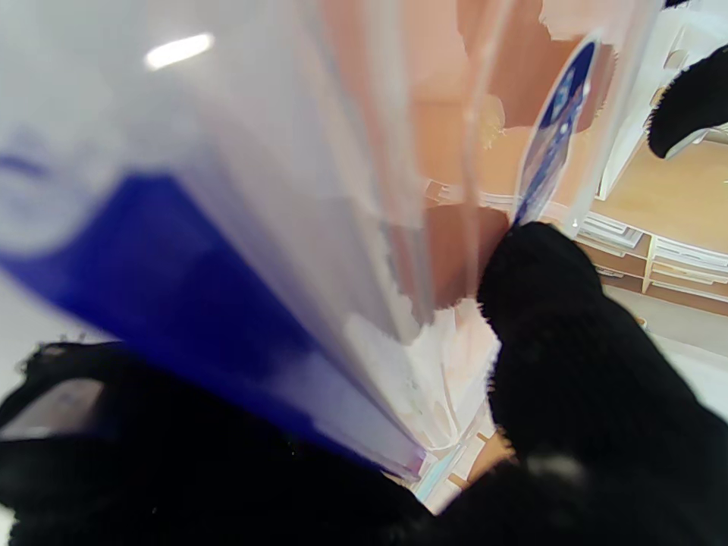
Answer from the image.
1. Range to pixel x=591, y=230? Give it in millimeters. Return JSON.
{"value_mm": 728}
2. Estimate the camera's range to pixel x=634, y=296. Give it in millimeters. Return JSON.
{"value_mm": 660}
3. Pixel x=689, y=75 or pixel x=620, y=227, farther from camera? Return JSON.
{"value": "pixel x=620, y=227"}
